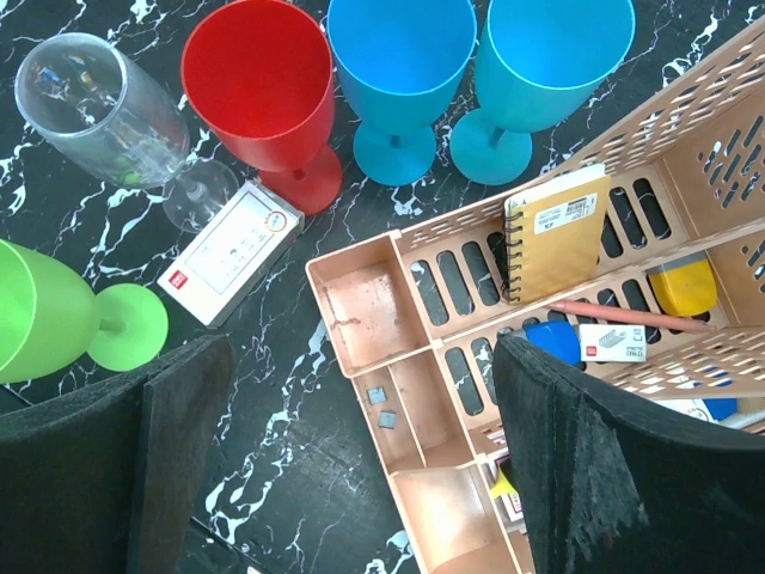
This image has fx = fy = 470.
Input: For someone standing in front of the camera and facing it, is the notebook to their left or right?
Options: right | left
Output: left
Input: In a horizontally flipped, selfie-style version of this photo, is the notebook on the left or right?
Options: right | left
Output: left
